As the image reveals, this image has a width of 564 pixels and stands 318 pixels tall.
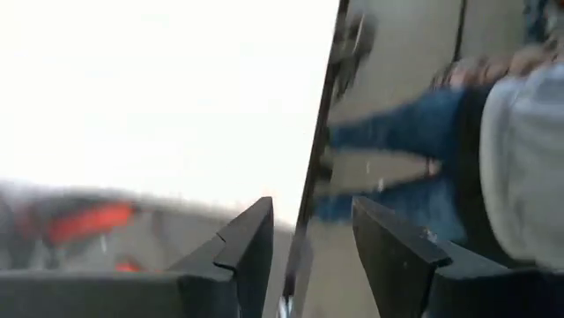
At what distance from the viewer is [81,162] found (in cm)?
22.2

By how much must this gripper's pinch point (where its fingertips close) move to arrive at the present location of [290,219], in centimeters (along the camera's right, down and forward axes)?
(-0.3, 4.6, 21.5)

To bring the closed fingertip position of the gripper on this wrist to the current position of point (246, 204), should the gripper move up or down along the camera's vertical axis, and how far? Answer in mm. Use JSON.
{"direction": "down", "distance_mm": 25}

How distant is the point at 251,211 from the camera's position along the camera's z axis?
0.09m

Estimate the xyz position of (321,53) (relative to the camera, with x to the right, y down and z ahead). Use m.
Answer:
(0.044, -0.130, 0.343)

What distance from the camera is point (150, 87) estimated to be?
9.71 inches

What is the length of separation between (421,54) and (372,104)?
0.60 m

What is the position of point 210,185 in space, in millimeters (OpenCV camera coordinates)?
(-72, 22, 276)

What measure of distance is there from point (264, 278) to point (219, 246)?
0.03m

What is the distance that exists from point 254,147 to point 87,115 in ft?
0.48

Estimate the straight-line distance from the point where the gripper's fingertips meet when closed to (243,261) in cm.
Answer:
5.1

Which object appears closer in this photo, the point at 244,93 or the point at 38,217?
the point at 38,217

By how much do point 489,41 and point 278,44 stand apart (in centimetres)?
249.4

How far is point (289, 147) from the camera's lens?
0.32 m

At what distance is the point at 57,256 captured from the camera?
0.701 feet

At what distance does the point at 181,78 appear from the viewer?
0.854 ft

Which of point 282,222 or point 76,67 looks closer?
point 76,67

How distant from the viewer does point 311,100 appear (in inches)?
13.25

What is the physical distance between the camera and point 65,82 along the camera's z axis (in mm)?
216

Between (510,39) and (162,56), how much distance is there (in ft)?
8.89

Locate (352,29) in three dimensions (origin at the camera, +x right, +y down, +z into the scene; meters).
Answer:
(0.079, -0.153, 0.330)

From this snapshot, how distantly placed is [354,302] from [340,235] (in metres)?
0.37

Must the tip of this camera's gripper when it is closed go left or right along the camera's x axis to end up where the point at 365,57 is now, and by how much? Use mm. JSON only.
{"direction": "right", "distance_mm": 81}

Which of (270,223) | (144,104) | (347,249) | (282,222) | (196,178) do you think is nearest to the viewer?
(270,223)

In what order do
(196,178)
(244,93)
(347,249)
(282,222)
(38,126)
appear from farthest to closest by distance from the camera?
1. (347,249)
2. (282,222)
3. (244,93)
4. (196,178)
5. (38,126)

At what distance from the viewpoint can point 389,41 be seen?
1688 mm
